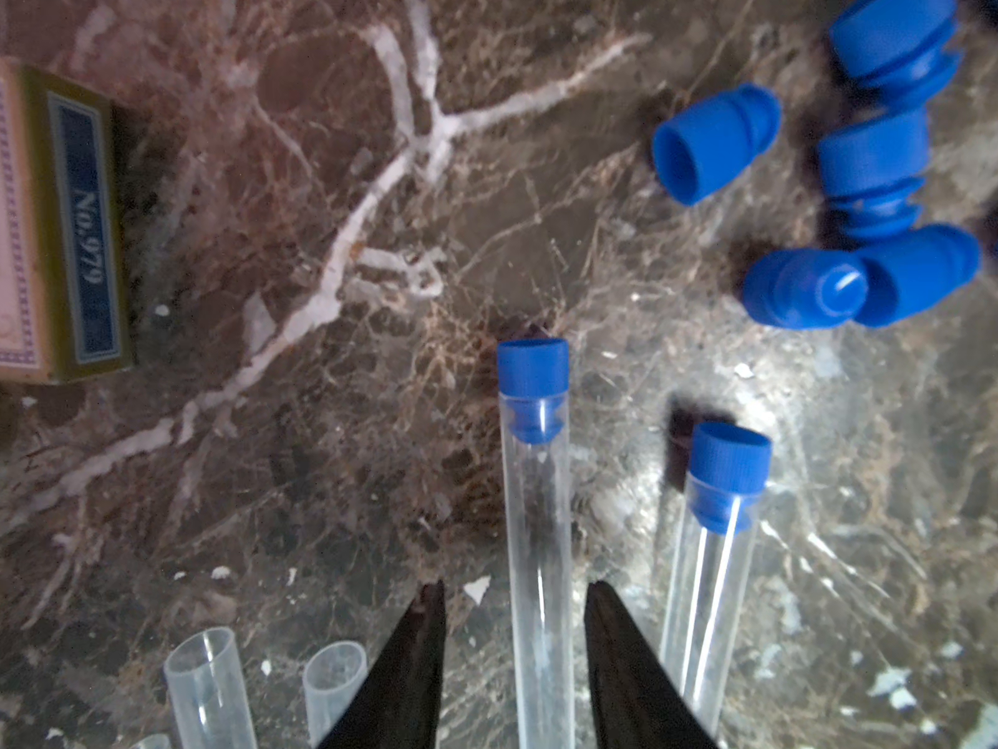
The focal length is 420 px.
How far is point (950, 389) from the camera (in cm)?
9.4
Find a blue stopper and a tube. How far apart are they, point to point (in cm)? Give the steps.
Blue stopper: pixel (708, 144), depth ≈ 7.6 cm
Tube: pixel (533, 362), depth ≈ 8.5 cm
Gap in the image plane ≈ 4.8 cm
Depth gap = 8.5 − 7.6 = 0.9 cm
Straight-line distance = √(gap in the image plane² + depth gap²) = √(4.8² + 0.9²) = 4.9 cm
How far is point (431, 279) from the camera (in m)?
0.098
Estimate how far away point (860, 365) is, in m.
0.095
